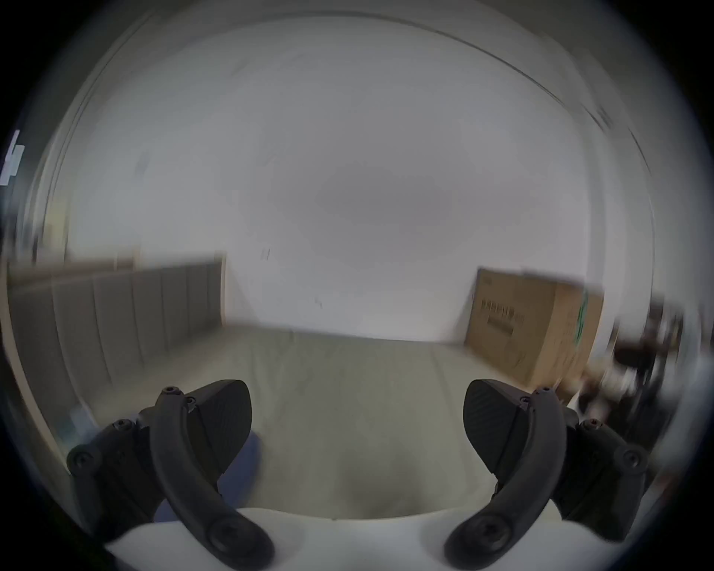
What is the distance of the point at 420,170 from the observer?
105.6 centimetres

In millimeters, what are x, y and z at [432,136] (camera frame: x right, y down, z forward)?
(458, -912, 1024)

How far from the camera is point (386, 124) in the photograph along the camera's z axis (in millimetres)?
1014

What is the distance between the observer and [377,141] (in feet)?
3.383

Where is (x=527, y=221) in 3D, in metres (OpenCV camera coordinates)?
(1.165, -0.449, 1.094)

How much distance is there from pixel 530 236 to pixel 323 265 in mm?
1387

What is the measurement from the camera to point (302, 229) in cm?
109.6

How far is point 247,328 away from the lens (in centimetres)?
114.7

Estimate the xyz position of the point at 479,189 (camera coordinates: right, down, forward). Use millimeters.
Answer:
(748, -593, 1070)

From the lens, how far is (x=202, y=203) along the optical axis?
1.054 metres

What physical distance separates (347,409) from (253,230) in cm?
103.1

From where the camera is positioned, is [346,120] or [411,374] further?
[346,120]

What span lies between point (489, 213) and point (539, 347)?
838mm

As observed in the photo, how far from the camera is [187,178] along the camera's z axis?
1.025 m

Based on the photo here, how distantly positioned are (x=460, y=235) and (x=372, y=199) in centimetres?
54.7

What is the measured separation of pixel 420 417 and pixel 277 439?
1.302 feet

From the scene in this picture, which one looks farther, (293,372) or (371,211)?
(371,211)

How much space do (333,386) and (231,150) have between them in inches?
57.55

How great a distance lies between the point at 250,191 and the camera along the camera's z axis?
105.8 centimetres

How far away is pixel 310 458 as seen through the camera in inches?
14.56
